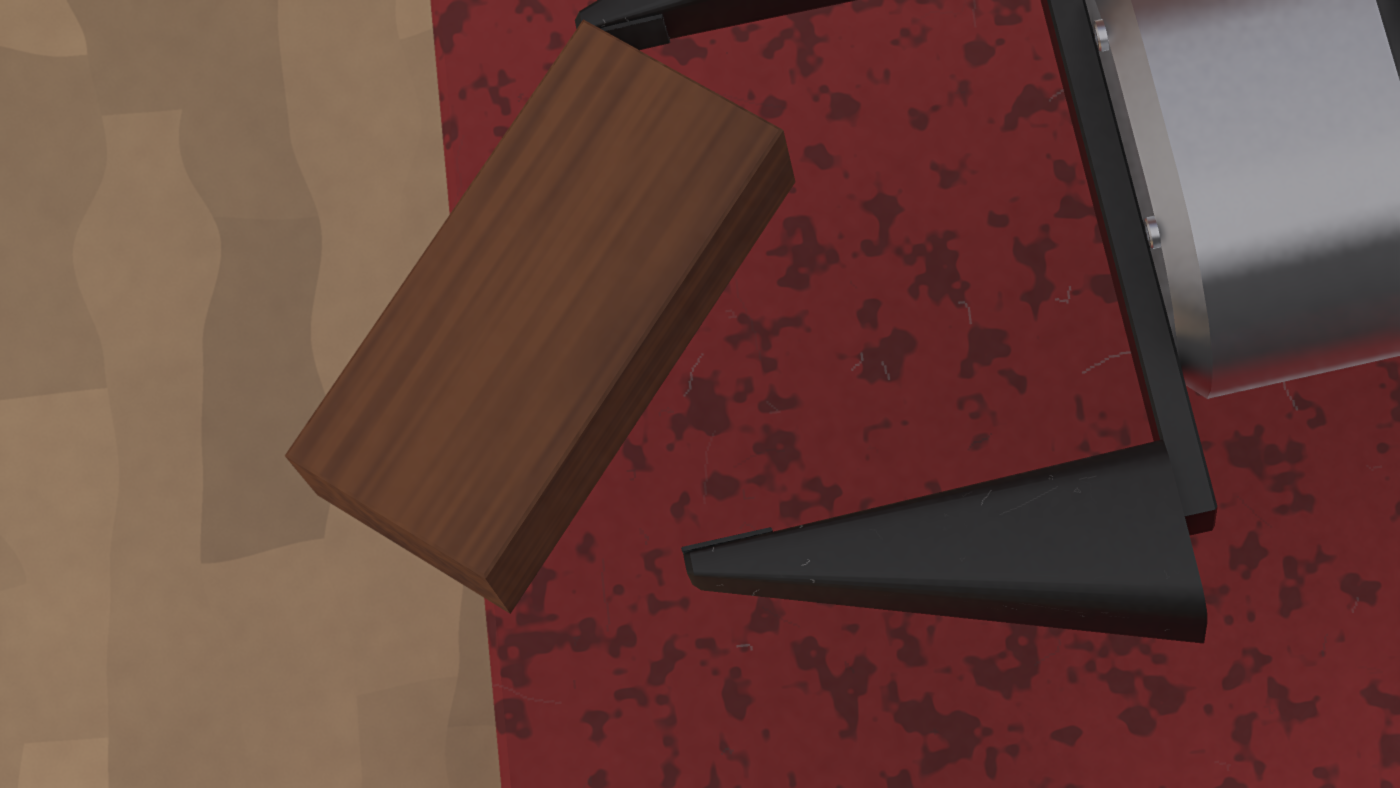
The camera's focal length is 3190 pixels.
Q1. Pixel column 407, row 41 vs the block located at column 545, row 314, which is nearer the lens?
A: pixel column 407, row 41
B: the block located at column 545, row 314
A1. B

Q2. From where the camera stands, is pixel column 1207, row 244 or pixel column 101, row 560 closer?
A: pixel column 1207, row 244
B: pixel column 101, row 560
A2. A

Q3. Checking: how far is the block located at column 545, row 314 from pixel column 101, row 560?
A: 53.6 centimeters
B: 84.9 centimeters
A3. B

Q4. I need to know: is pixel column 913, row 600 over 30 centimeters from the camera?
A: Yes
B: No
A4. A

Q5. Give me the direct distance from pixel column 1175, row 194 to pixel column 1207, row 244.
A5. 0.9 centimeters.

